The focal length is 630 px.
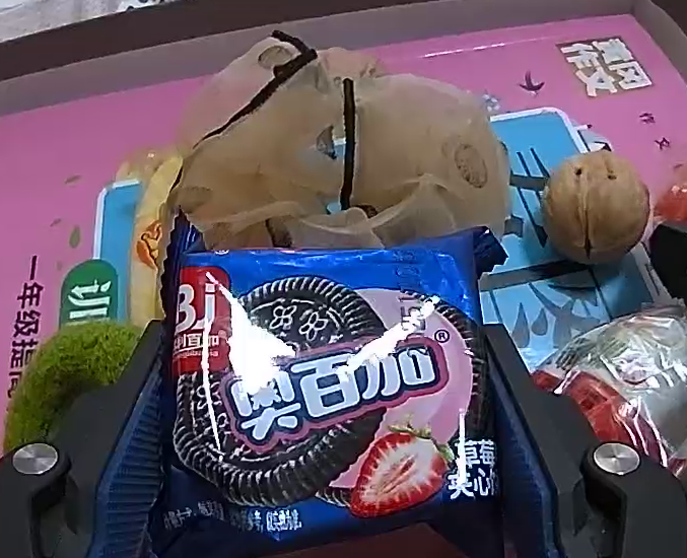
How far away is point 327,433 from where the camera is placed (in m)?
0.097

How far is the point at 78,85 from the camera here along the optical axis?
8.83 inches

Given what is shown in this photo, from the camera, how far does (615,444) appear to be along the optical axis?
0.082 meters

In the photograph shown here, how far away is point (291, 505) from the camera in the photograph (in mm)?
91

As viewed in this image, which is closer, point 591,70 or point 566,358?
point 566,358

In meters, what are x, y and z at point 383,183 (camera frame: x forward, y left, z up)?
(0.134, -0.009, 0.021)

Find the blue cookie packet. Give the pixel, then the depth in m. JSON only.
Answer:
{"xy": [334, 393], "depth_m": 0.100}

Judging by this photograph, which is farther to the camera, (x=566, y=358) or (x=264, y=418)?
(x=566, y=358)

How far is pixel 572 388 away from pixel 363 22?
0.168 m

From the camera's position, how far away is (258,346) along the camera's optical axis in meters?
0.102

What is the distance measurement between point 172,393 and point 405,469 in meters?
0.039

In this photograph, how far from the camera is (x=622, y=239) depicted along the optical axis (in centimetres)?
16.2

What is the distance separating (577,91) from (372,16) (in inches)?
3.31

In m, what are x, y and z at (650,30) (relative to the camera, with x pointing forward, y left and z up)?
(0.227, -0.131, 0.100)

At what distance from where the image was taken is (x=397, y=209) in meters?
0.135

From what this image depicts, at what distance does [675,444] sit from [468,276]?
5.2 centimetres

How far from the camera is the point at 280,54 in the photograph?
13.5cm

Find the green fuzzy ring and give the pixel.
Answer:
[60, 372]

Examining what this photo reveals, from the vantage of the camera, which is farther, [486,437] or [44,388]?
[44,388]
